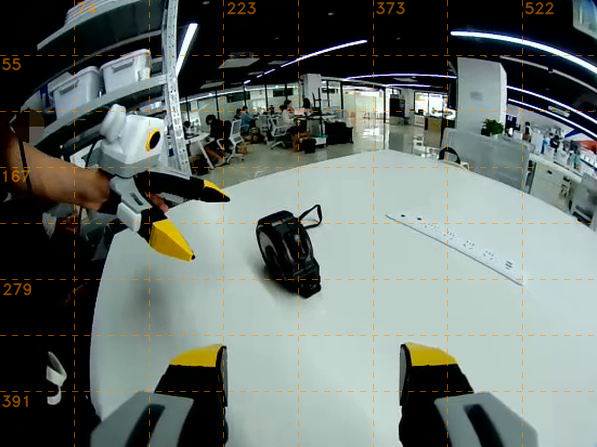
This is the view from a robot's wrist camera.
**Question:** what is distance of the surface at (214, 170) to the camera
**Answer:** approximately 3.98 meters

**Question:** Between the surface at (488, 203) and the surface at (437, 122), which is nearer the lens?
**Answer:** the surface at (488, 203)

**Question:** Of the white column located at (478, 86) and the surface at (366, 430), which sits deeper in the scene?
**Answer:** the white column located at (478, 86)

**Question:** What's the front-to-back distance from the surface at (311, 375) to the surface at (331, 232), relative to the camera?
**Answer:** approximately 0.22 meters

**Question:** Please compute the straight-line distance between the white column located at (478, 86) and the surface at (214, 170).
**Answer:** approximately 5.62 meters

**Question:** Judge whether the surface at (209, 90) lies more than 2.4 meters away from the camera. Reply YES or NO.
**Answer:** YES

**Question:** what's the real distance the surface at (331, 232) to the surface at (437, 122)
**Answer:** approximately 6.03 meters

